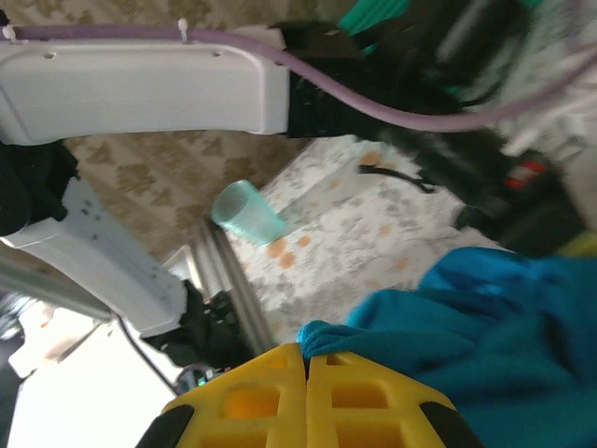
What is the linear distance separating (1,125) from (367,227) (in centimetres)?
40.7

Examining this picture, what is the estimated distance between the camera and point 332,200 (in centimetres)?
57.6

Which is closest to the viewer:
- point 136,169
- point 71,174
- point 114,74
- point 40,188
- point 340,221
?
point 114,74

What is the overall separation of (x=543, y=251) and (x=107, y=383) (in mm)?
720

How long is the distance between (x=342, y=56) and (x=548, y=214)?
0.17 meters

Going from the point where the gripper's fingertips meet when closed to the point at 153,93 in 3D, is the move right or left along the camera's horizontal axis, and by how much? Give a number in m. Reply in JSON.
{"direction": "left", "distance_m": 0.090}

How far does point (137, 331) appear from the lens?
39.9cm

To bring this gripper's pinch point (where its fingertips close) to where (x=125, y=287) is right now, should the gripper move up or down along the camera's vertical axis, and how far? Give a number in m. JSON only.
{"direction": "down", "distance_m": 0.025}

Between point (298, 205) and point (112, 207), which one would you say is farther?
point (112, 207)

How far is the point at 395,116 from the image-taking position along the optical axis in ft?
0.69

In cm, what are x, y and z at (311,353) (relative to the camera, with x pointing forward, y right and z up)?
(8.3, 0.2, -3.0)

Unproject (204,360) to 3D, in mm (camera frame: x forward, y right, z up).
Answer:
(469, -125, -177)

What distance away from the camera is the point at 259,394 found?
72 millimetres

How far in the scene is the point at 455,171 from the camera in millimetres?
262

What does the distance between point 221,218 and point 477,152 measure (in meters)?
0.40

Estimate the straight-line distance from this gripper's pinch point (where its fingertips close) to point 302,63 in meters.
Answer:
0.18

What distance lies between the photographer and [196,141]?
67.4 centimetres

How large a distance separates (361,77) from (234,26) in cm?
45.7

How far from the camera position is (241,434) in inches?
2.31

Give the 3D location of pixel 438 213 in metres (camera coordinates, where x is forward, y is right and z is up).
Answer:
(0.457, 0.173, 0.013)

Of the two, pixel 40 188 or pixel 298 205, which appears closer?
pixel 40 188

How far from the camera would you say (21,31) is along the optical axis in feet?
0.69

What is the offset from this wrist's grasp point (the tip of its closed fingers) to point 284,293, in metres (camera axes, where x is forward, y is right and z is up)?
(0.441, -0.026, -0.066)

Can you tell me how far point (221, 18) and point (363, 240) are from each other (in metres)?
0.42

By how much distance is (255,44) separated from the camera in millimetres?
217

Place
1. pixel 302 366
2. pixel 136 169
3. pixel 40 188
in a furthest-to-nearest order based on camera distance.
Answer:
1. pixel 136 169
2. pixel 40 188
3. pixel 302 366

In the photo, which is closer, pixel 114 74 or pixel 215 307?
pixel 114 74
